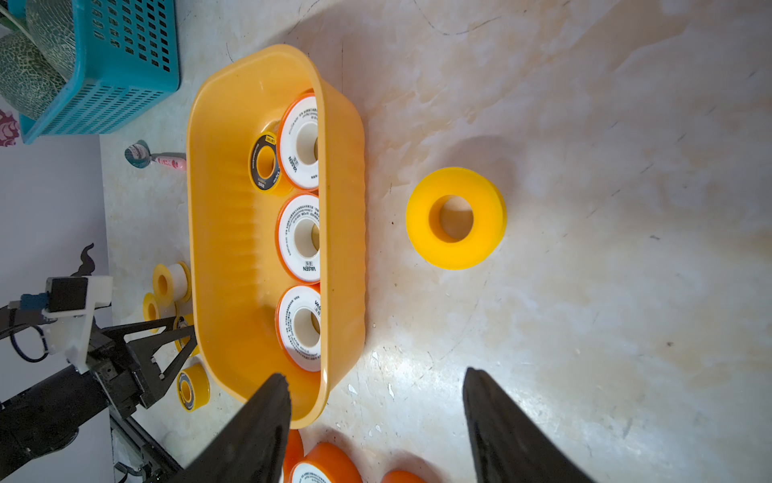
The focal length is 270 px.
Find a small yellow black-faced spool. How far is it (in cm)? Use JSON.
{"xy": [269, 180], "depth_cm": 26.0}
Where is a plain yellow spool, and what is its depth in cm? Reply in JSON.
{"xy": [451, 254], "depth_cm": 16.6}
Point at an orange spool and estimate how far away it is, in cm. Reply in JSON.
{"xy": [325, 465], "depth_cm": 23.9}
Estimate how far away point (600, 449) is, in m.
0.153
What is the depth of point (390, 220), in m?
0.214
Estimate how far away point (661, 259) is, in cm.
13.6
